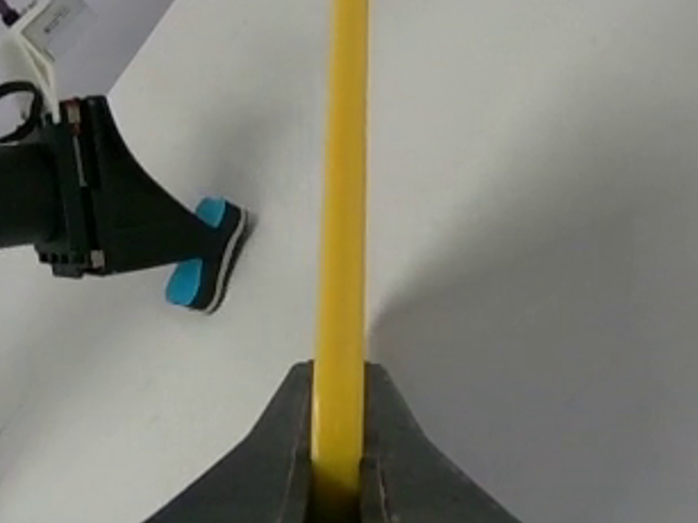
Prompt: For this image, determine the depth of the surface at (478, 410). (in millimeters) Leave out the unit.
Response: 393

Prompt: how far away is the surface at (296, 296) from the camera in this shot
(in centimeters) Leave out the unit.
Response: 51.0

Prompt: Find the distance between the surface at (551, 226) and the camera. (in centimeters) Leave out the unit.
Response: 41.6

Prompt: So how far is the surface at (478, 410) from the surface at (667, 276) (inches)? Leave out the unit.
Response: 3.9

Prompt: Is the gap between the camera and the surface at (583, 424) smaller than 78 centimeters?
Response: yes

